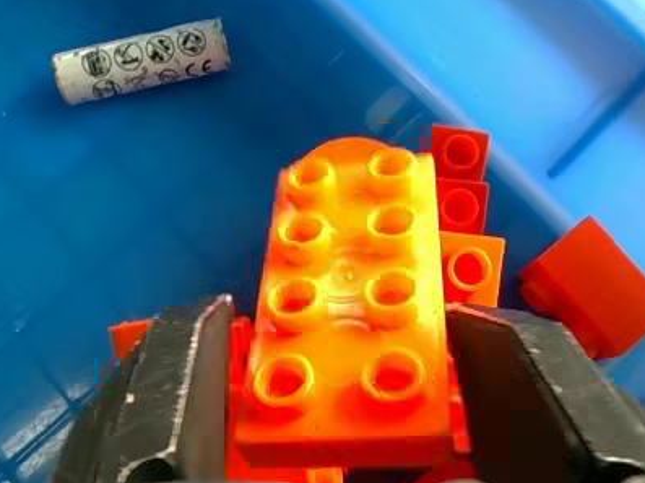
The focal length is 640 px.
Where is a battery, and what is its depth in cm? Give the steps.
Position in the image: (137, 62)
Edge pixels: (57, 81), (224, 43)
Span in pixels = √((224 - 57)² + (81 - 43)²) = 171 px
Actual span ≈ 4.8 cm
Depth = focal length · actual span / span in pixels = 640 · 4.8 / 171 = 18.0 cm
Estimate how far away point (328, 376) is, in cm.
9.7
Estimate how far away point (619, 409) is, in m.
0.067
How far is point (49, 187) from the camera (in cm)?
18.4
